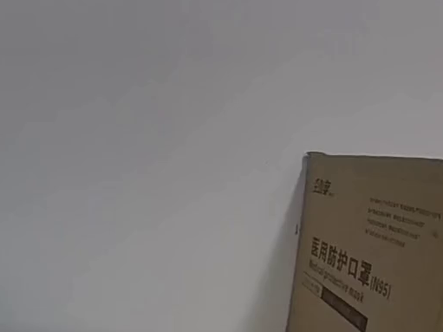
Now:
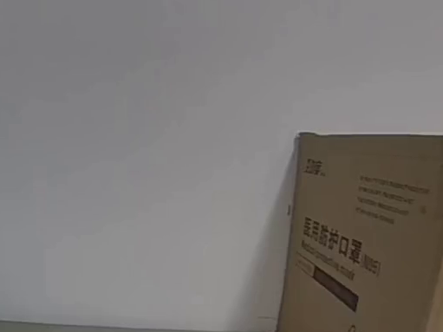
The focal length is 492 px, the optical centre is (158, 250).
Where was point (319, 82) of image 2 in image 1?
[328, 102]
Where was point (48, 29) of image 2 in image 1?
[59, 45]
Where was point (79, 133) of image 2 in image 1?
[88, 149]
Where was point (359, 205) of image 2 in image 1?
[369, 226]
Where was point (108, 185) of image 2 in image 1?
[117, 203]
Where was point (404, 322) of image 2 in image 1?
out of view
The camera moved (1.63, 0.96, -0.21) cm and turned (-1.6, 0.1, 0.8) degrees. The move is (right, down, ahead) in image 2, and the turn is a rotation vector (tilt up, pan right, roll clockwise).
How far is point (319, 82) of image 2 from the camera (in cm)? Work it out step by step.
In image 1: (328, 102)
Lens distortion: too large to triangulate
Depth by eye ~ 109.9 cm
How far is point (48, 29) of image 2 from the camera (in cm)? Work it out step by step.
In image 1: (59, 45)
Lens distortion: too large to triangulate
Depth by eye ~ 103.2 cm
